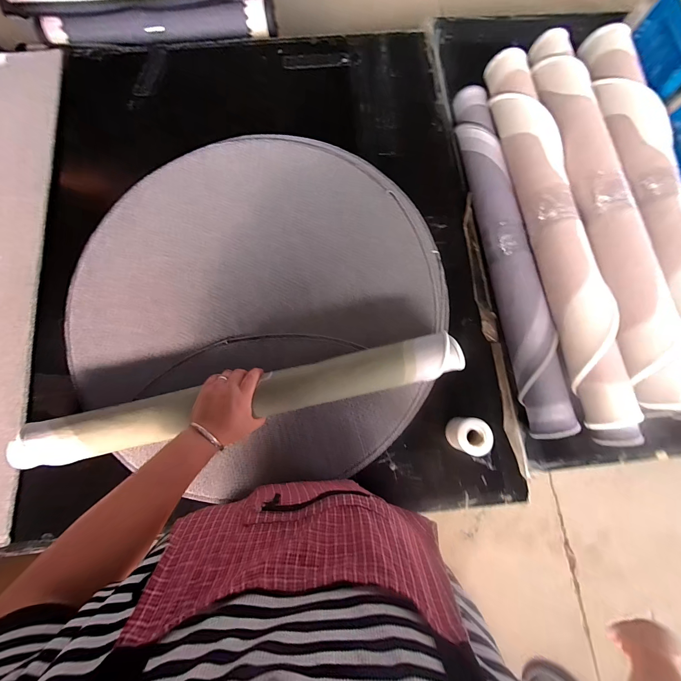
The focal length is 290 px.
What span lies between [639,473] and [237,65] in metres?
2.24

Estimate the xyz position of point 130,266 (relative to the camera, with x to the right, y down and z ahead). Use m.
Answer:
(-0.454, -0.161, 0.621)

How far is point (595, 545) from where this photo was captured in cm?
139.5

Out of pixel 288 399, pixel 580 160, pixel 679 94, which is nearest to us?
pixel 288 399

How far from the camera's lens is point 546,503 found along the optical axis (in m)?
1.43

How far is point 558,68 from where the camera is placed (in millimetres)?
611

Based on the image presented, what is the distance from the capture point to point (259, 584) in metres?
0.22

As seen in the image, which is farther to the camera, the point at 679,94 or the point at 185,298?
the point at 679,94

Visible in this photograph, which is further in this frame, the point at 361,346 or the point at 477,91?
the point at 477,91

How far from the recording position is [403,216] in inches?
25.61

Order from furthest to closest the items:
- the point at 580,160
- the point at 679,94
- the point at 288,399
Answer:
1. the point at 679,94
2. the point at 580,160
3. the point at 288,399

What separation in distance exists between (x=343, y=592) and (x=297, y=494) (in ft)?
0.49

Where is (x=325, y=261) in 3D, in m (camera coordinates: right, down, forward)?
(-0.034, -0.173, 0.629)

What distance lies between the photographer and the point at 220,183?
669 mm

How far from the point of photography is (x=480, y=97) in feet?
2.20

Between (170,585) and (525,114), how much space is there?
3.069ft

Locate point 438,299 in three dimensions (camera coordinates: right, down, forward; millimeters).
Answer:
(210, -88, 614)

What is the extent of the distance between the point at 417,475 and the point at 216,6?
1664mm

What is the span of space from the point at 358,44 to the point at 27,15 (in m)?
1.10

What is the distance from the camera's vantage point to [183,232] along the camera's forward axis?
25.37 inches

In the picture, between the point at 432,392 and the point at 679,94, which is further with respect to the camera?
the point at 679,94

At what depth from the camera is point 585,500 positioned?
1.45 meters

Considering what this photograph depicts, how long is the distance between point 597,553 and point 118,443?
2.04 m
